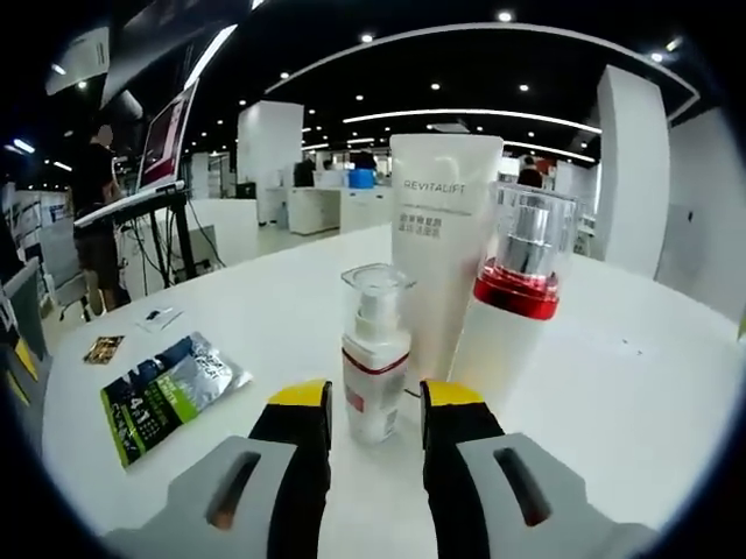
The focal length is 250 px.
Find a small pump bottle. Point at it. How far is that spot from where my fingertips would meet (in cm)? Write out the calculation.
Where the fingertips would meet: pixel (395, 375), depth ≈ 12.8 cm
Small pump bottle: pixel (375, 368), depth ≈ 10.6 cm
Forward = object depth - fingertip depth = 10.6 - 12.8 = -2.2 cm
Right of the fingertips ≈ -1.1 cm
Down from the fingertips ≈ -1.3 cm
Straight-line distance = √(forward² + right² + down²) = √((-2.2)² + (-1.1)² + (-1.3)²) = 2.8 cm
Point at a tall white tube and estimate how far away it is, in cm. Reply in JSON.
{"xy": [441, 262], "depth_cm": 11.3}
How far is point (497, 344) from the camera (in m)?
0.09
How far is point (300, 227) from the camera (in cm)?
359.8
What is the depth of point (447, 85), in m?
3.11
